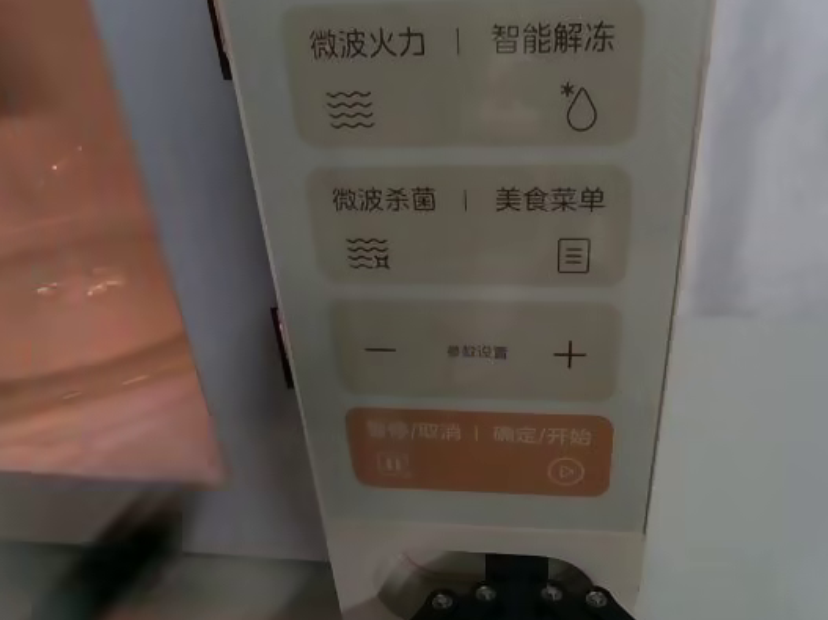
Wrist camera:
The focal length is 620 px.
Prompt: how long the orange key at column 476, row 451 in real life
Response: roughly 58 mm

Prompt: Which one's nearer, the orange key at column 476, row 451 or the cream button at column 404, row 587?
Response: the orange key

Prompt: how far away is the orange key at column 476, row 451 from the cream button at column 404, row 587
Response: roughly 52 mm

